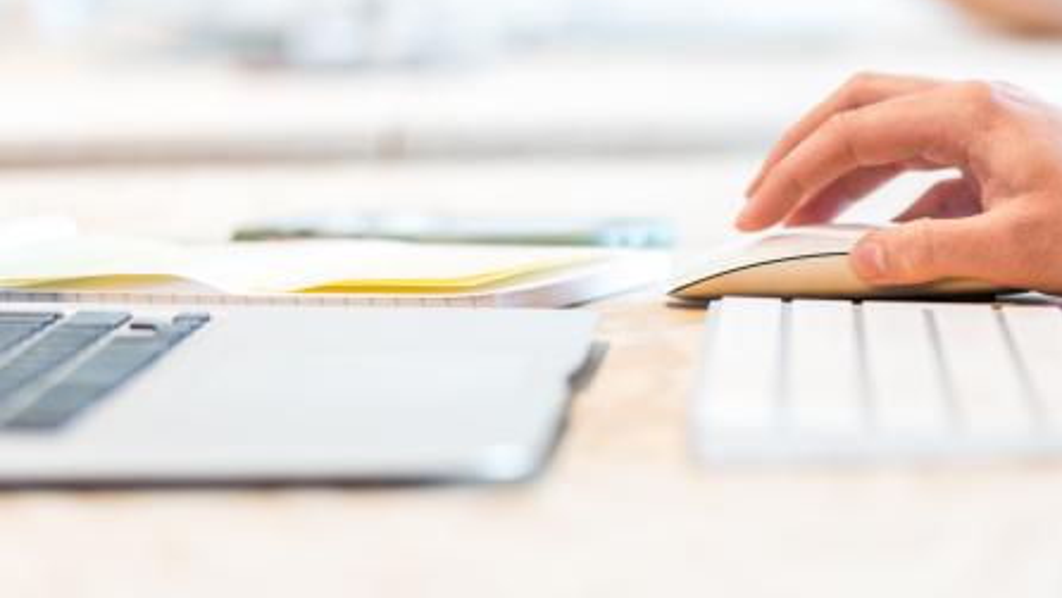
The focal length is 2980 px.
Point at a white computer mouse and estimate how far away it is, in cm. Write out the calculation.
Pixel: (801, 270)
Edge pixels: (679, 272), (1010, 289)
Apparent span = √((1010 - 679)² + (289 - 272)²) = 331 px
Physical span ≈ 9.9 cm
Distance from the camera = focal length × physical span / apparent span = 2980 × 9.9 / 331 = 89.1 cm
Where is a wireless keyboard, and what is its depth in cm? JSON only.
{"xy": [934, 384], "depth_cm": 75.1}
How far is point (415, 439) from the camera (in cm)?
71.3
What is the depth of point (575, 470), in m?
0.713
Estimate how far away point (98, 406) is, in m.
0.739
